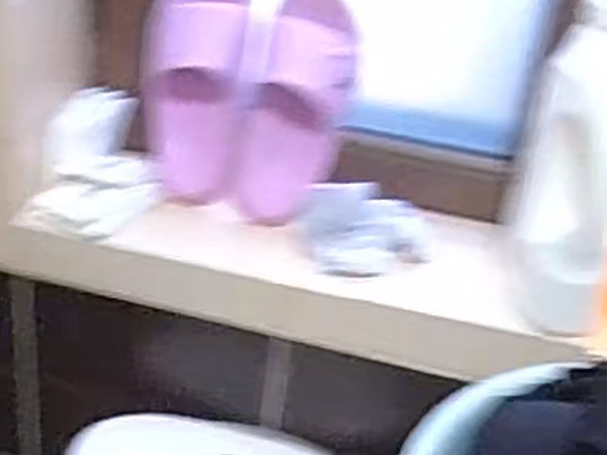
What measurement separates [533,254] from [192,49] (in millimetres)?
404

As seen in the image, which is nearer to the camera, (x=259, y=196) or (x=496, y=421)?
(x=496, y=421)

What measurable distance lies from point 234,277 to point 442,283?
21.7 cm

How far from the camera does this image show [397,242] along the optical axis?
1.06 meters

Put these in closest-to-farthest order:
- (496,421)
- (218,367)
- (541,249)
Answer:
(496,421), (541,249), (218,367)

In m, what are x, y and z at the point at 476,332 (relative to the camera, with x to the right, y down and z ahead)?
(0.174, 0.107, 1.017)

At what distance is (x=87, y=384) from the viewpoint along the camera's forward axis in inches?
45.45

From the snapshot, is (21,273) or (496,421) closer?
(496,421)

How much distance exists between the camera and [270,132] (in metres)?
1.06

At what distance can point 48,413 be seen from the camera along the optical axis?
1.18m

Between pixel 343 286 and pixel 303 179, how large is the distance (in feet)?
0.42

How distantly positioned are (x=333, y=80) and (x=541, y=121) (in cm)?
21.6

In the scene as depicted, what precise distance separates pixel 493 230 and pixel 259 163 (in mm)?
255

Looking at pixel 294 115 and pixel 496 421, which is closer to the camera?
pixel 496 421

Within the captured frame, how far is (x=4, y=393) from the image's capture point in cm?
118.3

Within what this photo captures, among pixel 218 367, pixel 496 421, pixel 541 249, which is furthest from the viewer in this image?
pixel 218 367

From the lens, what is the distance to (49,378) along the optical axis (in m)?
1.16

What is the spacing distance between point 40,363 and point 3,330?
0.191ft

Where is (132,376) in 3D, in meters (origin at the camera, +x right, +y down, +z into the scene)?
(-0.197, 0.172, 1.132)

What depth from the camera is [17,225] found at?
1038 mm

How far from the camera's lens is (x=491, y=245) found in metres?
1.05

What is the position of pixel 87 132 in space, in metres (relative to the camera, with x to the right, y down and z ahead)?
(-0.243, -0.106, 1.116)

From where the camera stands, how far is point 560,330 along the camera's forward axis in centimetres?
100.3
